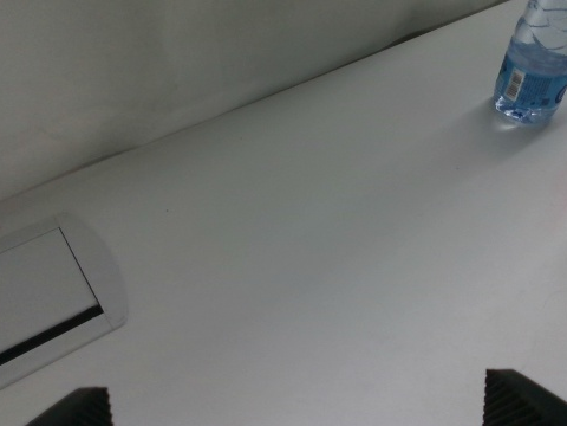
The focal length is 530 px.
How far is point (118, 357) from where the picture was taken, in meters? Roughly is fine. 0.39 m from the camera.
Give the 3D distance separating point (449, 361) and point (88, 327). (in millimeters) Around 262 mm.
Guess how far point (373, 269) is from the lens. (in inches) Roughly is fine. It's 16 in away.
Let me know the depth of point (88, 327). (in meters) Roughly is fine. I'd estimate 0.41 m.
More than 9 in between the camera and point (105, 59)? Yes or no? Yes
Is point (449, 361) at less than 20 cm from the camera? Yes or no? No
